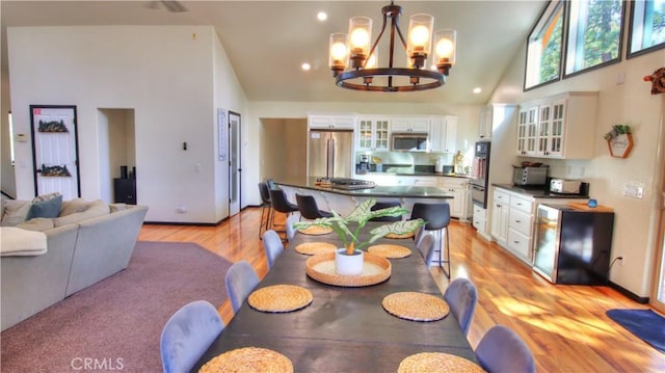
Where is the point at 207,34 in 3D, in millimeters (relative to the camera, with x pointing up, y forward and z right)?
(2518, 6109, -2078)

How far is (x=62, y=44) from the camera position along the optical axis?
6.24m

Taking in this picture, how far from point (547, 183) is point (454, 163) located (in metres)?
2.72

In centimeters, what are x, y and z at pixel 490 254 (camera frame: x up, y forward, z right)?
(-96, 524, 225)

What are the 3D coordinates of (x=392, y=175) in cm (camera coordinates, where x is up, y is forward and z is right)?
(24, 764, 124)

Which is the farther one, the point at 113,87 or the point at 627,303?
the point at 113,87

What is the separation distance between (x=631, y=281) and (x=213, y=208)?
584 centimetres

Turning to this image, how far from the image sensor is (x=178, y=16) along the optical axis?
5871mm

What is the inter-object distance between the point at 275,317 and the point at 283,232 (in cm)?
484

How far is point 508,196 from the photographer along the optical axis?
525 cm

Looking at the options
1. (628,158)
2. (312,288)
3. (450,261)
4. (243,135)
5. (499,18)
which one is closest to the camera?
(312,288)

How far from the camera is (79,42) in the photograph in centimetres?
623

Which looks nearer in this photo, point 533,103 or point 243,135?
point 533,103

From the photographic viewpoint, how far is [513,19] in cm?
581

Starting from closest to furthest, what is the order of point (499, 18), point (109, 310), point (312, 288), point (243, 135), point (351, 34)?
point (312, 288)
point (351, 34)
point (109, 310)
point (499, 18)
point (243, 135)

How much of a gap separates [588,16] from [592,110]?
1291 millimetres

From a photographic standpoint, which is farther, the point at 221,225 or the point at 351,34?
the point at 221,225

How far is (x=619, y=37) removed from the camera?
3961 millimetres

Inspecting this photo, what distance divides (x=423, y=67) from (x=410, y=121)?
546 cm

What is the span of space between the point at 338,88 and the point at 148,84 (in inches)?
140

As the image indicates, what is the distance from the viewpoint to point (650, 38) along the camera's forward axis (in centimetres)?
356

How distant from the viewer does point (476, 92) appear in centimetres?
747

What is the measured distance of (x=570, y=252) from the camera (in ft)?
13.2
